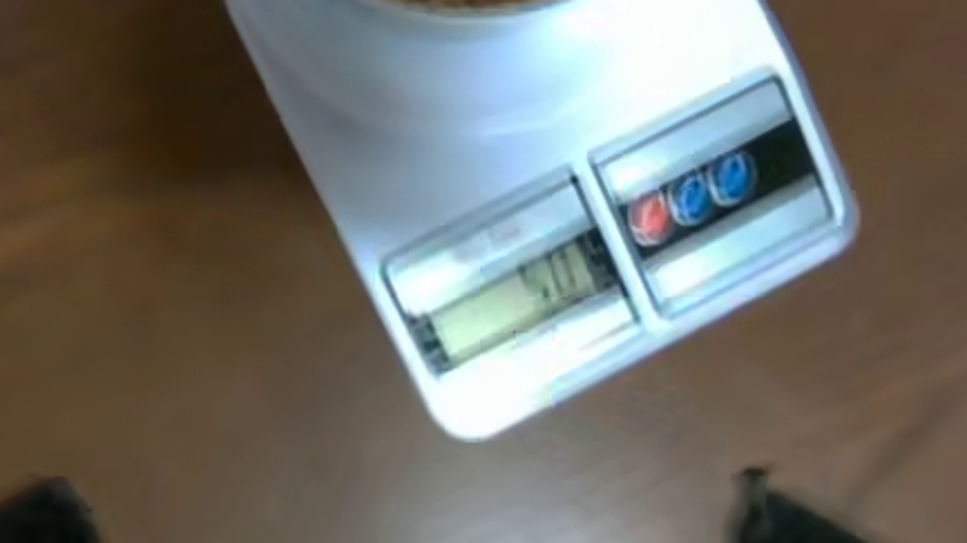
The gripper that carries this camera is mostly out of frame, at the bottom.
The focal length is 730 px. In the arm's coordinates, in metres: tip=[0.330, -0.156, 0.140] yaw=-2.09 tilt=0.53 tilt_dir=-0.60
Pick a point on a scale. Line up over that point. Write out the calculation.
Scale: at (566, 148)
Going straight down, the gripper lands at: (386, 406)
Error right in the picture ≈ 0.053 m
Error up in the picture ≈ 0.082 m
Picture right, in the arm's axes = (cos(yaw), sin(yaw)) = (cos(-2.09), sin(-2.09)) = (-0.496, -0.868)
Picture up, in the arm's axes = (-sin(yaw), cos(yaw)) = (0.868, -0.496)
Move = error right × picture right + error up × picture up = 0.053 × (-0.496, -0.868) + 0.082 × (0.868, -0.496) = (0.045, -0.087) m
Target = tip + move = (0.330, -0.156) + (0.045, -0.087) = (0.375, -0.243) m
Length of the move = √(0.045² + (-0.087)²) = 0.098 m
Lined up to begin with (within 0.02 m)? 0.098 ≥ 0.02, so no
